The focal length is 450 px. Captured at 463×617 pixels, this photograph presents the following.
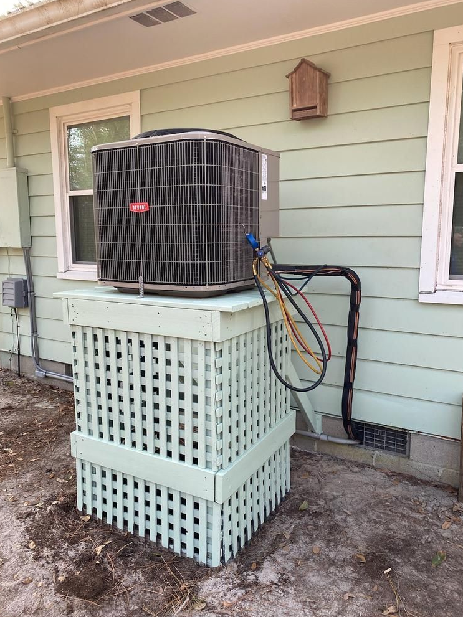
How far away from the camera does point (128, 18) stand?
8.45 ft

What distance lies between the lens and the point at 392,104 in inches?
101

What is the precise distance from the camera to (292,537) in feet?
7.17

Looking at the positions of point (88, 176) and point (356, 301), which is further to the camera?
point (88, 176)

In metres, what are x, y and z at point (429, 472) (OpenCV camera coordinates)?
(1.18, 0.97, 2.67)

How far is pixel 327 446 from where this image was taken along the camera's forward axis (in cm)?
302

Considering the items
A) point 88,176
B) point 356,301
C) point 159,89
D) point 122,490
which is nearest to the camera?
point 122,490

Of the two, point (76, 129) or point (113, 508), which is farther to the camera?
point (76, 129)

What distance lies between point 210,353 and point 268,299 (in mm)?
467

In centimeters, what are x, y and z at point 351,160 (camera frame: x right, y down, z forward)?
(72, -89, 272)

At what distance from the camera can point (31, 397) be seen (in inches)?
163

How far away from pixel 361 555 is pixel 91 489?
1.37 meters

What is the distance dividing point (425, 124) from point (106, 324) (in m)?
2.01

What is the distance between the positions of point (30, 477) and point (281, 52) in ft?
10.0

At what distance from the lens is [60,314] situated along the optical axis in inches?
170

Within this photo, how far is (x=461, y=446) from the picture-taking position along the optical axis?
2.42m

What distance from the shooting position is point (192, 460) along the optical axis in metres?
2.00

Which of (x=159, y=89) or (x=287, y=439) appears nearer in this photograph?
(x=287, y=439)

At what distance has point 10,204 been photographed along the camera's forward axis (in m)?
4.29

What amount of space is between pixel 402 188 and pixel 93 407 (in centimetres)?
208

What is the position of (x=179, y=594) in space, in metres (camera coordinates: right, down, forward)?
(-0.21, 1.16, 1.82)

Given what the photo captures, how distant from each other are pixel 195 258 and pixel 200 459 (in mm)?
876

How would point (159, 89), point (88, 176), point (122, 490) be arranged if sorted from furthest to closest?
point (88, 176) → point (159, 89) → point (122, 490)
